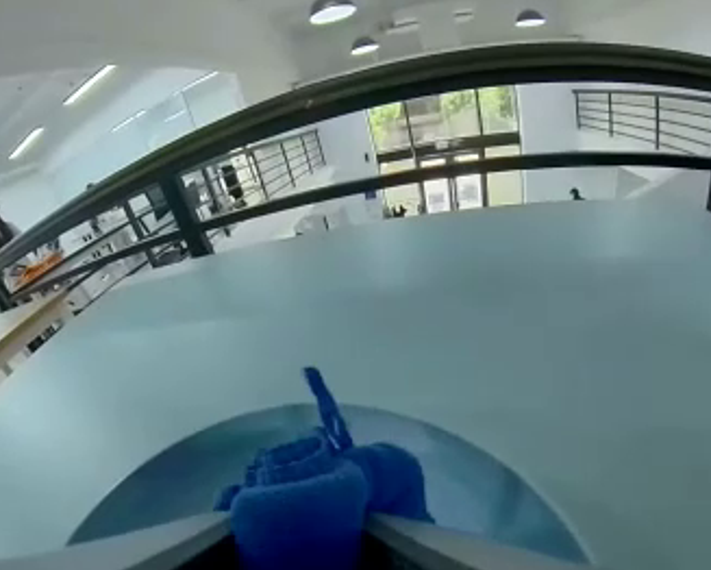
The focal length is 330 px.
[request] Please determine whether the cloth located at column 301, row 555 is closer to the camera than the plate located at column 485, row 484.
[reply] yes
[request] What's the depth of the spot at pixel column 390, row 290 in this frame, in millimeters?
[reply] The camera is 359 millimeters from the spot at pixel column 390, row 290.
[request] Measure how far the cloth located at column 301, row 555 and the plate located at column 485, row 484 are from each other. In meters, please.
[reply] ~0.10 meters
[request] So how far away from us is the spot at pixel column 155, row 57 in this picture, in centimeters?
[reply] The spot at pixel column 155, row 57 sits about 285 centimeters away.
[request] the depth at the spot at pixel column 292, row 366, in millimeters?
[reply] It's about 270 millimeters away.
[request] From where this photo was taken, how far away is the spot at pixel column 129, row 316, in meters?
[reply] Somewhere near 0.47 meters.
